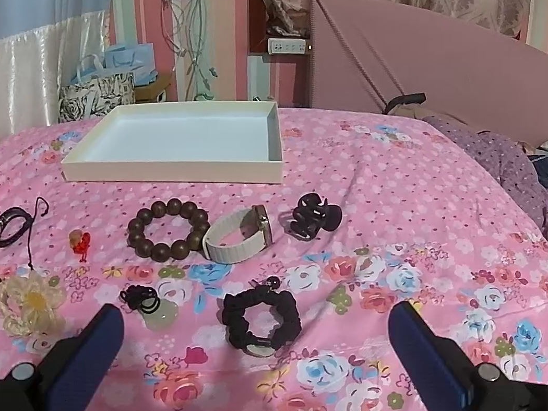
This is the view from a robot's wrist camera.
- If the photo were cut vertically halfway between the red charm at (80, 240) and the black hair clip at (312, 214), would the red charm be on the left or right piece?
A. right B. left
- B.
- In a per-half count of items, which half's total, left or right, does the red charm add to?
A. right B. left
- B.
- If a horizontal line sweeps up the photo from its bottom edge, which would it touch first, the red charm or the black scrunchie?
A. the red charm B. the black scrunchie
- B.
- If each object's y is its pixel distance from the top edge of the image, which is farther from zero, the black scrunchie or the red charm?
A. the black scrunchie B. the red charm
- A.
